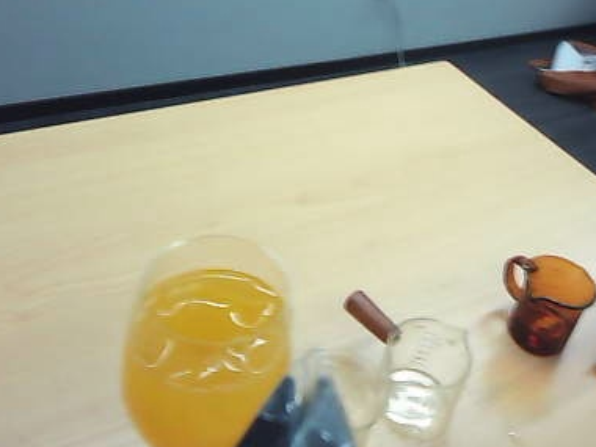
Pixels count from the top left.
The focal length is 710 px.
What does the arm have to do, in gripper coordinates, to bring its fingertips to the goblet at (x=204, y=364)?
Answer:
61 millimeters left / 153 millimeters down / 146 millimeters forward
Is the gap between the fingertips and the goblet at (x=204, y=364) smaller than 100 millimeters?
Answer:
No
